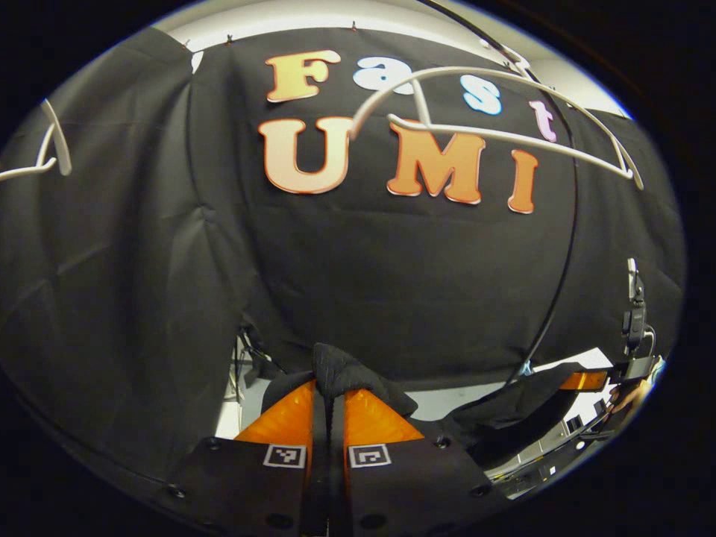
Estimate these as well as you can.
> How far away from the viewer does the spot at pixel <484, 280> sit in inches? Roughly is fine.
Roughly 37 in.
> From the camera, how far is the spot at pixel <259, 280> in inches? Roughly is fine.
Depth: 37 in.
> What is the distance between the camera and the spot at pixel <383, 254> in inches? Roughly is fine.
Somewhere near 35 in.
